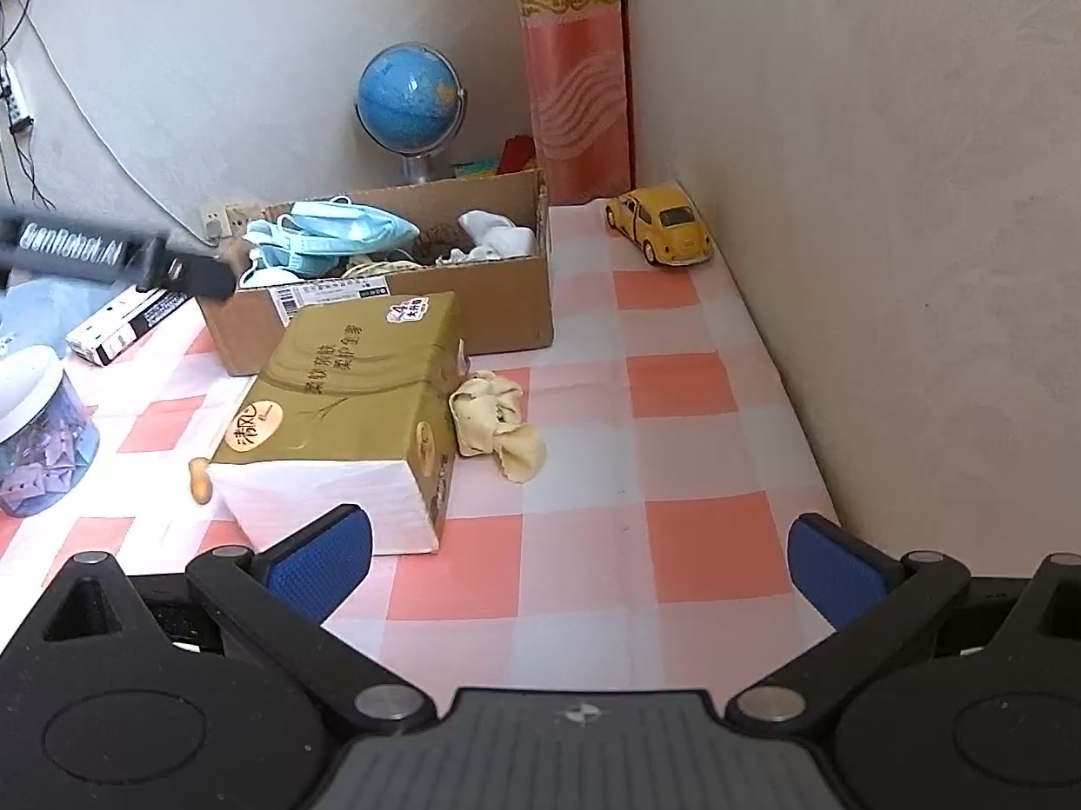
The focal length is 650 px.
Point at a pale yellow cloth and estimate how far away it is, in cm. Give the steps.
Pixel: (485, 406)
Opposite edges: (471, 374), (516, 482)
Size in the image = sqrt((516 - 471)**2 + (482 - 374)**2) = 117 px
Physical size ~ 5.9 cm
Depth = focal length * physical size / size in the image = 650 * 5.9 / 117 = 32.8 cm
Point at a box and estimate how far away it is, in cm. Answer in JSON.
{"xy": [505, 300], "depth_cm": 36.9}
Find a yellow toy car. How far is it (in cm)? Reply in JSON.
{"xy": [659, 217], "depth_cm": 46.2}
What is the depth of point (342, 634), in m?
0.24
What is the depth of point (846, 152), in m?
0.25
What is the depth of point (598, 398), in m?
0.35
